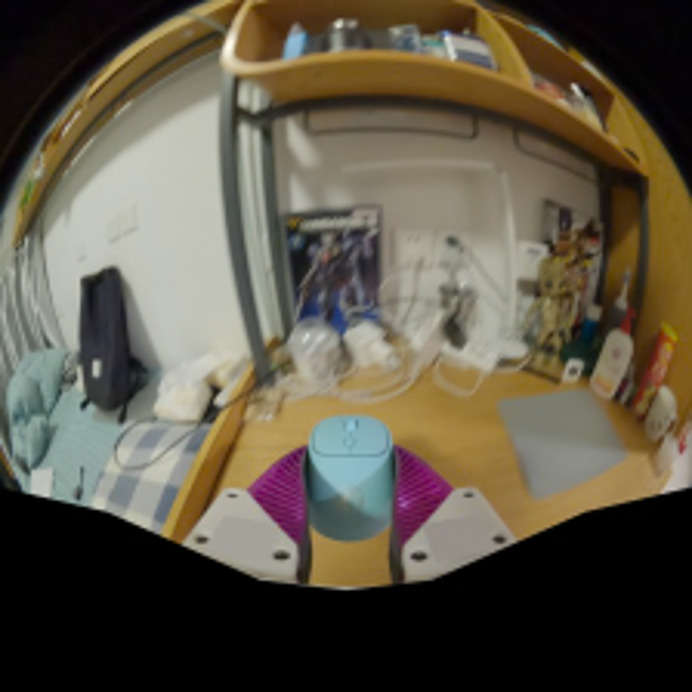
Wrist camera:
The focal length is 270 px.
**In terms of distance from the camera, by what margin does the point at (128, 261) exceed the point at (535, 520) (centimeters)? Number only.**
40.3

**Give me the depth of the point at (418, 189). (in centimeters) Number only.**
49.6

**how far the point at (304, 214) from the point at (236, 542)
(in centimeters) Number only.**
51.9

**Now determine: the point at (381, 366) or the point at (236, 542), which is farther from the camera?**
point at (381, 366)

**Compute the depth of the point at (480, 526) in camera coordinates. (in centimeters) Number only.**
7.0

